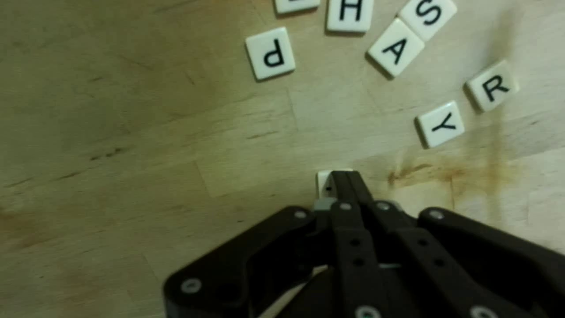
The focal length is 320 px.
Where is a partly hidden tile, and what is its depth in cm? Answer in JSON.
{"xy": [354, 22], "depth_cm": 14.0}
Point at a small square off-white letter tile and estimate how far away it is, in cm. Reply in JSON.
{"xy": [442, 127], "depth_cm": 16.0}
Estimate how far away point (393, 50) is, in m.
0.146
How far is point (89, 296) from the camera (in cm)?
20.3
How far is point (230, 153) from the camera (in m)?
0.167
